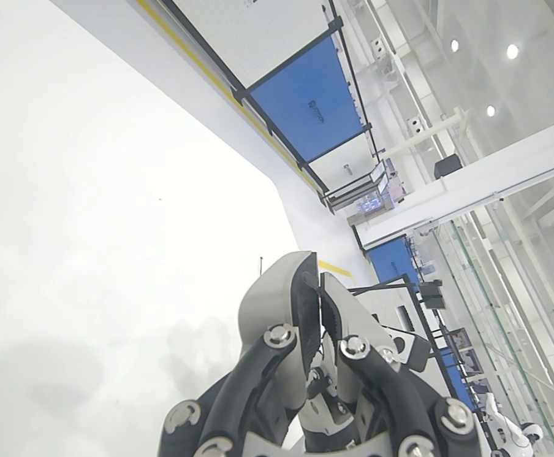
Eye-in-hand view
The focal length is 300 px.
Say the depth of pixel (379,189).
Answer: Approximately 3725 mm.
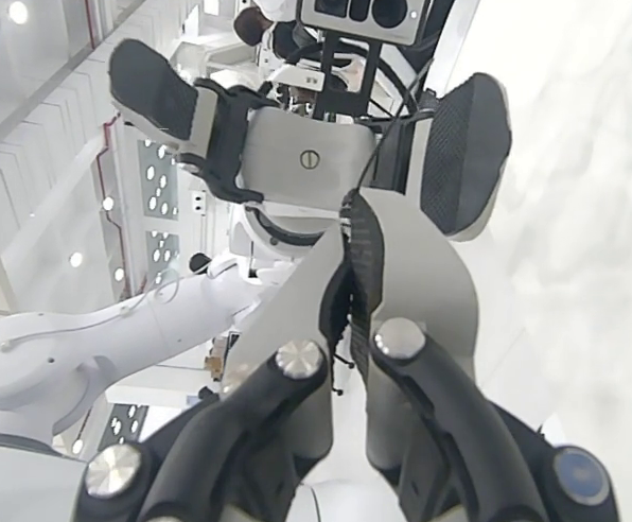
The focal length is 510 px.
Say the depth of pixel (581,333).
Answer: Approximately 264 mm.
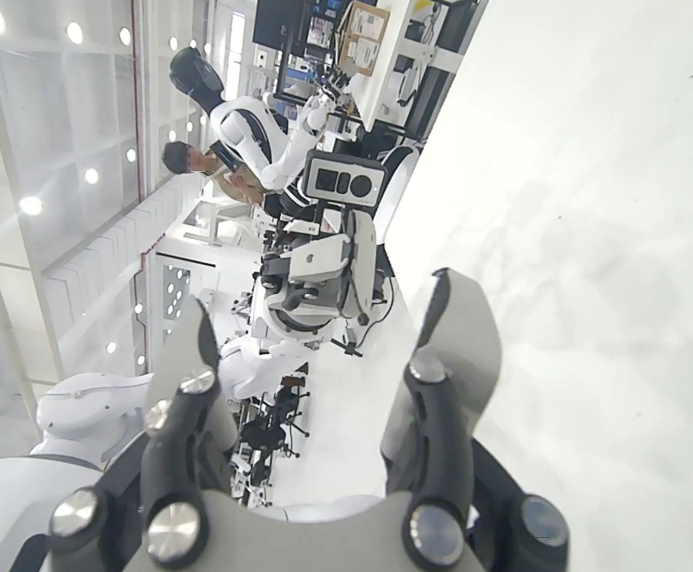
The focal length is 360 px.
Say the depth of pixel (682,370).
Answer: Approximately 175 mm.
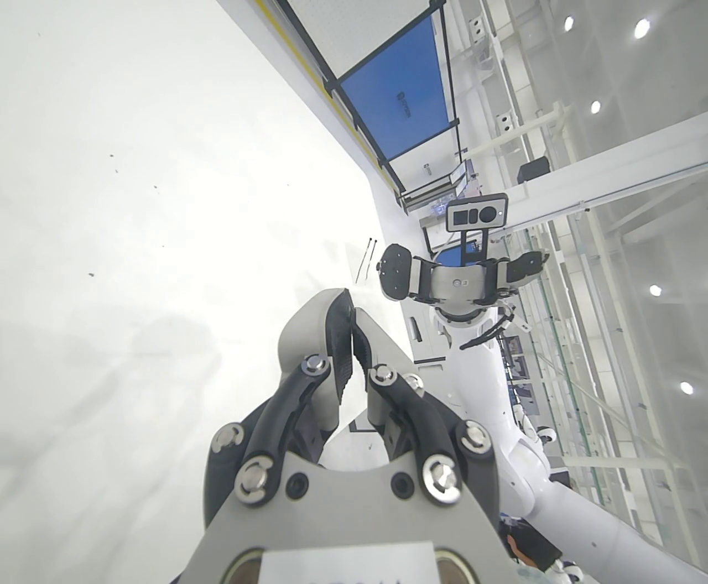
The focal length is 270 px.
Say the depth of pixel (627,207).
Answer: Approximately 3075 mm.
